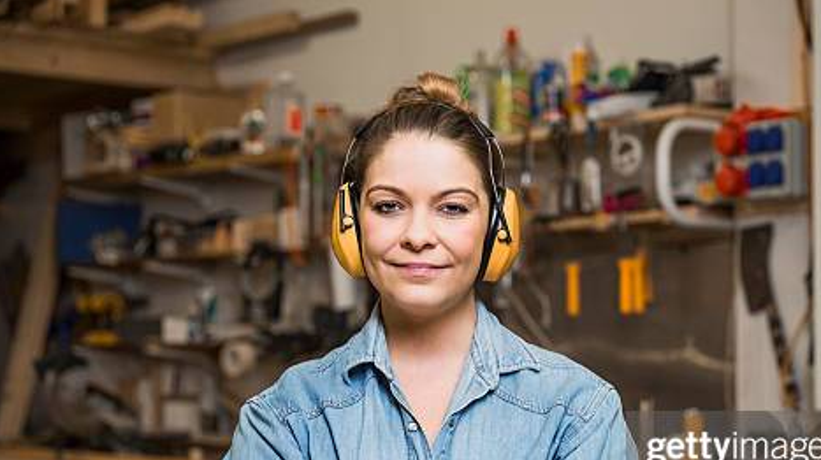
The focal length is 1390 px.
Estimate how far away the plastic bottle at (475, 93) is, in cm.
457.8
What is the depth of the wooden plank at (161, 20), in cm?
574.6
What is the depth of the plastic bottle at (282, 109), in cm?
553.5
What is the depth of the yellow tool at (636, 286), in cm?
424.2
